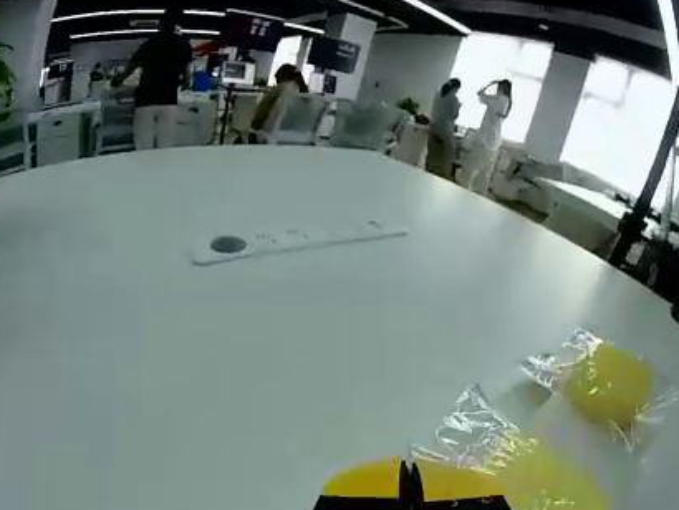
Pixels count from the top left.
Operator: What's the straight distance from pixel (585, 252) over to the flat white power strip seen at (300, 239), in m?
Robot: 0.61 metres.
Operator: Check which of the flat white power strip seen at (300, 239) and pixel (308, 115) is farther from the camera.
Robot: Pixel (308, 115).
Operator: What's the spatial distance between pixel (452, 96) and pixel (222, 429), in m?
Robot: 4.00 metres.
Operator: Looking at this photo, would you say pixel (585, 252) is nearer to the camera than pixel (325, 90)? Answer yes or no.
Robot: Yes.
Operator: i need the depth for pixel (414, 141)
Use m.
Robot: 4.08 metres.
